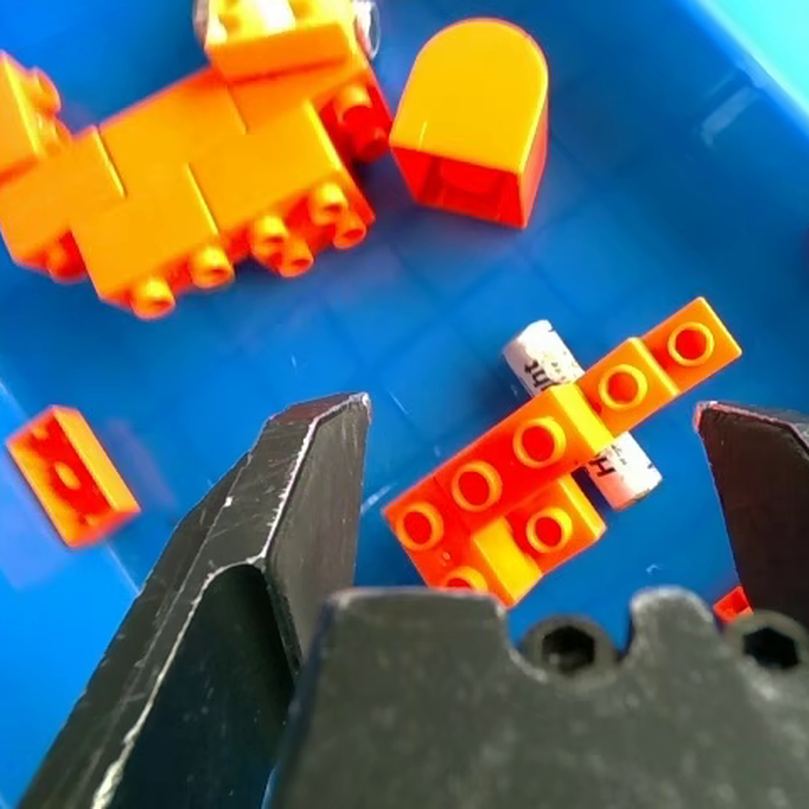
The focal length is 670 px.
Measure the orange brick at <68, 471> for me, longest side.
roughly 3.1 cm

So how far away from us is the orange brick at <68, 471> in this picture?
roughly 14.9 cm

